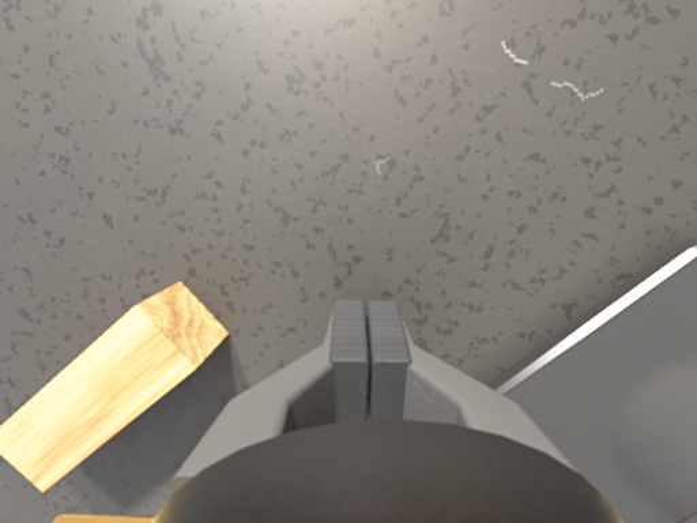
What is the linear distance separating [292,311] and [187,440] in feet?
0.20

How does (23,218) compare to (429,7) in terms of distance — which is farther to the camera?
(23,218)

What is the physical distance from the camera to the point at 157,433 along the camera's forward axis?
0.425 ft

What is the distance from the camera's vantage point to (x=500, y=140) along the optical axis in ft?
0.33

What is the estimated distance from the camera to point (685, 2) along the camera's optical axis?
0.09 meters

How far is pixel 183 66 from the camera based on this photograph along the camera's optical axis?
102 mm

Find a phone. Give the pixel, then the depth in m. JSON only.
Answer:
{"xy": [625, 391], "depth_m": 0.106}

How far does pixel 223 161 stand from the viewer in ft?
0.35

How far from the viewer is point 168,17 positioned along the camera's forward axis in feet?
0.33

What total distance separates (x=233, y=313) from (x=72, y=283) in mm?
53

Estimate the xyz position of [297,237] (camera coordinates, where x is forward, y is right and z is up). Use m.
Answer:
(0.111, -0.015, 0.007)

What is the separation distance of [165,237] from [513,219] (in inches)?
4.09

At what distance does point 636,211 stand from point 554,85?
1.65 inches

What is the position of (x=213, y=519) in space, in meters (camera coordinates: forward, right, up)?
(0.033, -0.012, -0.023)

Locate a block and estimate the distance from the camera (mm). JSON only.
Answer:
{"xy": [109, 384], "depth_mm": 100}

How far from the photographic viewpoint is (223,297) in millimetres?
117

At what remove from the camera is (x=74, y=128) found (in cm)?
10.8
